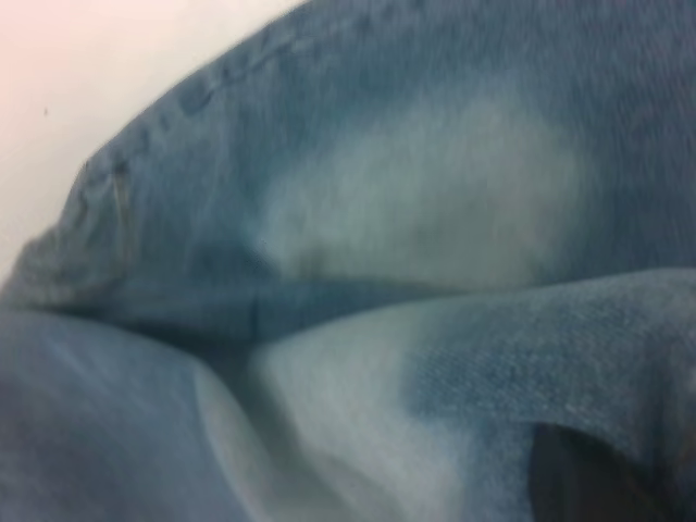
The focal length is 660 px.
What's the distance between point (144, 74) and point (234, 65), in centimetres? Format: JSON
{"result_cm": 9.8}
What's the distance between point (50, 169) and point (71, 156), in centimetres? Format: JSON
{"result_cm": 3.2}
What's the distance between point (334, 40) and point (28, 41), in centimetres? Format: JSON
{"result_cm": 33.3}
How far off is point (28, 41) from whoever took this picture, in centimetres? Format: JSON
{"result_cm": 52.3}
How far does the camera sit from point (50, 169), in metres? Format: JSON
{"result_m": 0.501}
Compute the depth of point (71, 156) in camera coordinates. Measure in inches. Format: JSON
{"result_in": 18.9}
